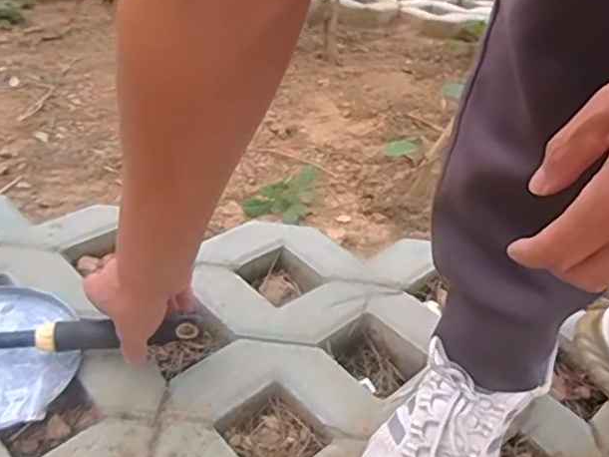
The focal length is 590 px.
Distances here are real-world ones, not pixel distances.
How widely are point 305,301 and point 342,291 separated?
1.90 inches

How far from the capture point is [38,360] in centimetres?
52.1

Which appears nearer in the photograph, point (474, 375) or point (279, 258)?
point (474, 375)

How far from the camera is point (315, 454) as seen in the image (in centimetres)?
50.1

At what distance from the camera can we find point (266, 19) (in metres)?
0.265

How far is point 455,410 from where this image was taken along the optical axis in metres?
0.436

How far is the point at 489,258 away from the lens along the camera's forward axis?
1.328ft

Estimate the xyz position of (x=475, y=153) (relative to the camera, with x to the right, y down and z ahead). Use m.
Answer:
(0.110, -0.048, 0.384)

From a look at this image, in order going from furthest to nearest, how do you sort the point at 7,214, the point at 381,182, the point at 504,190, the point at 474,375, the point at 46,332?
the point at 381,182, the point at 7,214, the point at 46,332, the point at 474,375, the point at 504,190

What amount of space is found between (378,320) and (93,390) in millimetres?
297

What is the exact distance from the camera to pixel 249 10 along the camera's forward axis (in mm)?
258

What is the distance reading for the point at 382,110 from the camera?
115.6cm

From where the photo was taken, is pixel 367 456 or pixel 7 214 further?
pixel 7 214

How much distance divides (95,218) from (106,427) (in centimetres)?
29.4

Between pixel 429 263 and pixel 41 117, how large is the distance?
727mm

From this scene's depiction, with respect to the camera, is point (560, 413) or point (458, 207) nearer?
point (458, 207)

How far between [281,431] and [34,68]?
3.280 feet

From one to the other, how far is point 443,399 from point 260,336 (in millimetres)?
205

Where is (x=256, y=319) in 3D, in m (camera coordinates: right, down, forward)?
(-0.049, 0.094, 0.602)

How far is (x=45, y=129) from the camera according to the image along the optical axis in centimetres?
99.3

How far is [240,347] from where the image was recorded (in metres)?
0.575

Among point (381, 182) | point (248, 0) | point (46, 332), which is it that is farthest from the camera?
point (381, 182)

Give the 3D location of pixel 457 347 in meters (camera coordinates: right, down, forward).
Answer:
(0.116, 0.090, 0.449)
